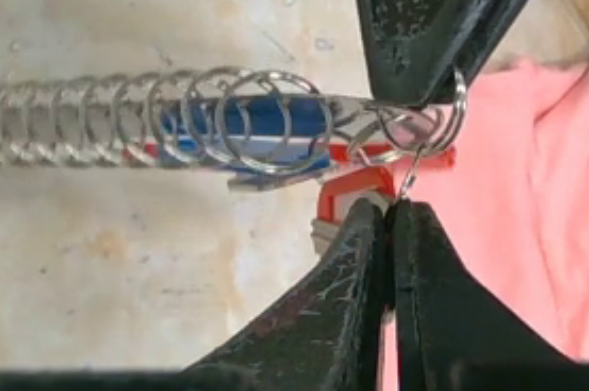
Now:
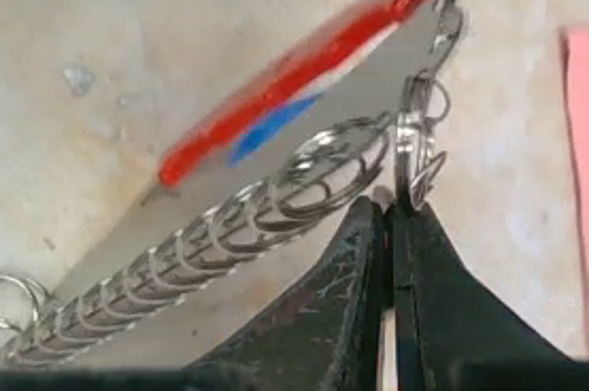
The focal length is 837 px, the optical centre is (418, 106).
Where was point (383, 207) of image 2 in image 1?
on the gripper
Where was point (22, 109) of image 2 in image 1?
out of view
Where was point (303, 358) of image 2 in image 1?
on the gripper
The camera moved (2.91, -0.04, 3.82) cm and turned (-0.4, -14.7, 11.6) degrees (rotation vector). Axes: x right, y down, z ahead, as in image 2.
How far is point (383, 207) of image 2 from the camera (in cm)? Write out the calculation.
In image 1: it moves with the camera, so can't triangulate
Estimated depth: about 13.9 cm
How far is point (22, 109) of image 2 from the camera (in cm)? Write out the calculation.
In image 1: out of view, so can't triangulate
Estimated depth: about 23.2 cm
